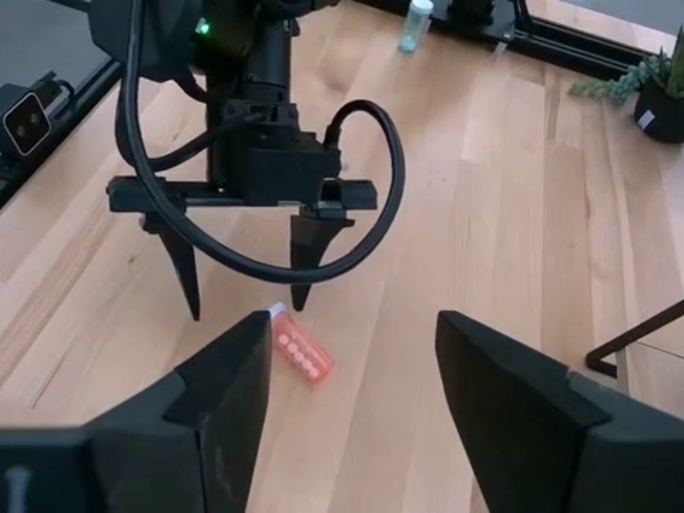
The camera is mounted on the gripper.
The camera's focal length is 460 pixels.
### depth of the spot at (362, 177)
Report lengths in cm.
The depth is 47.2 cm.

### How far does the camera sit from the spot at (623, 268)? Report lengths in cm.
Somewhere near 47.6 cm.

### Of the two, the spot at (609, 59) and the spot at (396, 84), which one is farther back?
My answer is the spot at (609, 59).

### Depth estimate for the spot at (61, 386), please. Report lengths in cm.
Its depth is about 30.5 cm.

### What is the direct line distance between the spot at (396, 84) and the spot at (609, 59)? Report lengths in cm.
I get 32.9 cm.

